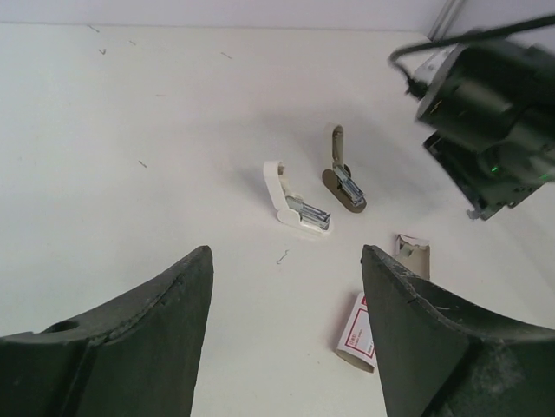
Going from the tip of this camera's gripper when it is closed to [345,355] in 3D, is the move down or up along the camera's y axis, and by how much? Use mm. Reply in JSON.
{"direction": "down", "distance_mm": 113}

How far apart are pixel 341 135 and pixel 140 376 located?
1.292 feet

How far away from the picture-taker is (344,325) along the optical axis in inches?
14.05

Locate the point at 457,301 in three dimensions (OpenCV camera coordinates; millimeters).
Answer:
(44, 22, 88)

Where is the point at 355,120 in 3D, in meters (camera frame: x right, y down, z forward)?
(0.122, -0.136, 0.577)

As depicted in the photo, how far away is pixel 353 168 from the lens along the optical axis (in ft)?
1.654

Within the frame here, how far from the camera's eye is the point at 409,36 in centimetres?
83.1

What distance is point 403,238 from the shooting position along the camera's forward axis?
1.438 ft

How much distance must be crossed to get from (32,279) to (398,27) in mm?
846

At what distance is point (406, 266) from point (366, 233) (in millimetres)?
58

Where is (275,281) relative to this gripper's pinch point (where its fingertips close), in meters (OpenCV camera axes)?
(-0.006, 0.053, 0.221)

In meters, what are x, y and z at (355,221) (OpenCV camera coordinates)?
(0.094, 0.016, 0.444)

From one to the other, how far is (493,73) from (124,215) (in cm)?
33.6

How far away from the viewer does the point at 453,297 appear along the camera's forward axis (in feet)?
0.300

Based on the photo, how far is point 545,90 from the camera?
21.8 cm

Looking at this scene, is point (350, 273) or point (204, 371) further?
point (350, 273)

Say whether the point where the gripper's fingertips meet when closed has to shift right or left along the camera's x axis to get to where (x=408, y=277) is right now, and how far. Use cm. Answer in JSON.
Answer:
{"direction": "right", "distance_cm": 3.4}

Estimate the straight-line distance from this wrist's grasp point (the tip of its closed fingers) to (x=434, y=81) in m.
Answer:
0.185

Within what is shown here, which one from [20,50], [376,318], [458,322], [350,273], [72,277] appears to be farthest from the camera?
[20,50]

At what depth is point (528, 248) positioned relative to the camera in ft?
1.595

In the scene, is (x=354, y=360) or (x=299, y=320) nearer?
(x=354, y=360)

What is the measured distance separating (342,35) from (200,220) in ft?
1.806

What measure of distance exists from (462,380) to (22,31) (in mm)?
654

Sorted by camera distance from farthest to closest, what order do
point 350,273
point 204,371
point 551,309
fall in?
1. point 551,309
2. point 350,273
3. point 204,371

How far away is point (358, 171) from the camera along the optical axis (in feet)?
1.651

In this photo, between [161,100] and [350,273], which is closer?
[350,273]

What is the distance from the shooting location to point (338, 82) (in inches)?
24.94
